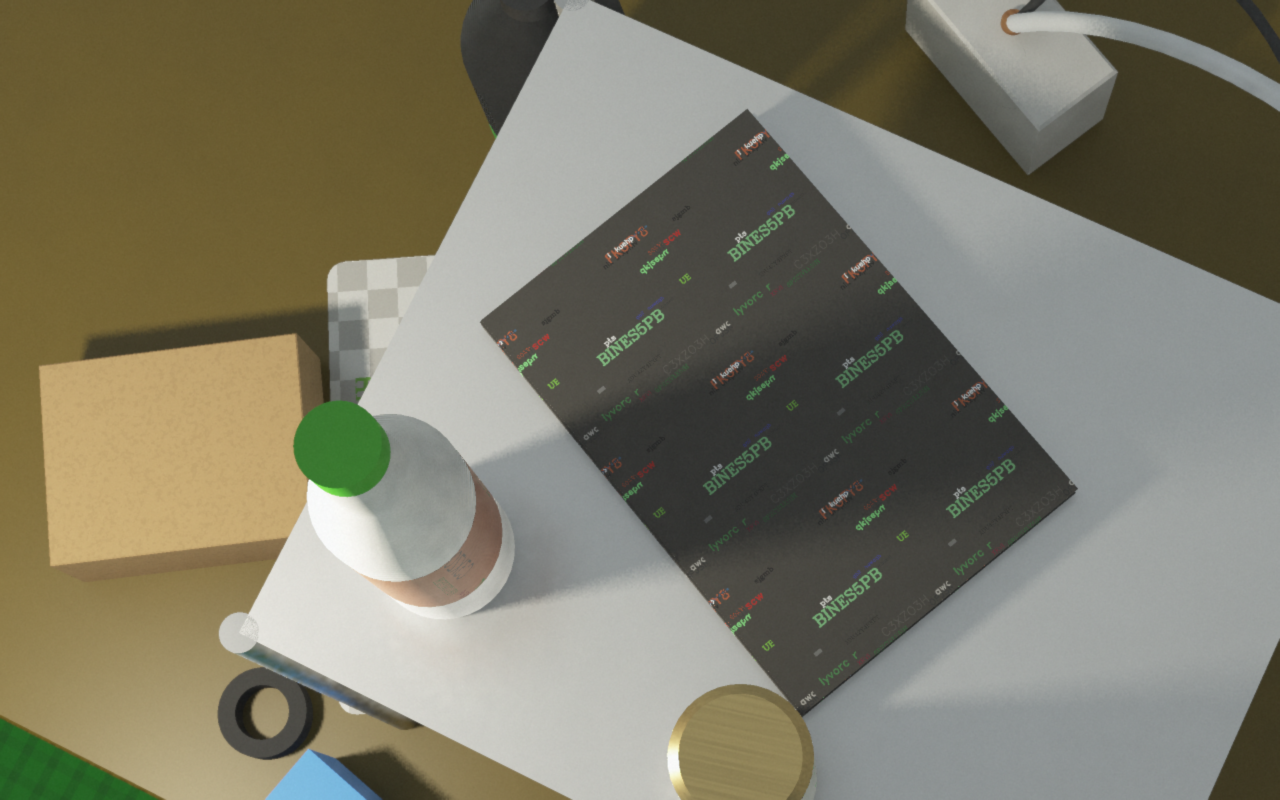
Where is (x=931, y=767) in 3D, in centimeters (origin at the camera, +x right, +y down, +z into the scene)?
(12.0, 15.1, 100.9)

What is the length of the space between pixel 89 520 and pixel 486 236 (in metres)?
0.446

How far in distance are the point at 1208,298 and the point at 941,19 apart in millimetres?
427

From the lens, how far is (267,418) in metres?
1.418

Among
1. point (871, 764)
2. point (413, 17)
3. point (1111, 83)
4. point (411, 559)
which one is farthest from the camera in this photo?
point (413, 17)

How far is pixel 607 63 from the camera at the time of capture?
108.5 cm

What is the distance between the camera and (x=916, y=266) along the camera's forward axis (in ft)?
3.460

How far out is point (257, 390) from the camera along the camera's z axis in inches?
56.00

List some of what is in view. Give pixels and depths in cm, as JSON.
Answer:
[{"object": "box", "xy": [175, 456], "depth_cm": 141.8}]

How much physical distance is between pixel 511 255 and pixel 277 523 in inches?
15.40

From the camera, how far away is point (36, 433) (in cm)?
149.9

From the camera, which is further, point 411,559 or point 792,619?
point 792,619

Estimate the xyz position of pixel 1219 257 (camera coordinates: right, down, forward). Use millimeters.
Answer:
(346, -85, 1464)

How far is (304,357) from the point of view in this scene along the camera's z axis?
1.444 meters

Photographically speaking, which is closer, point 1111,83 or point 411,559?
point 411,559

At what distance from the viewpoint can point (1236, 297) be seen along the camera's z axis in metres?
1.041

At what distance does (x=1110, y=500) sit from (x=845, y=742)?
15.0cm

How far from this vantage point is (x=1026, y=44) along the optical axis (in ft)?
4.628
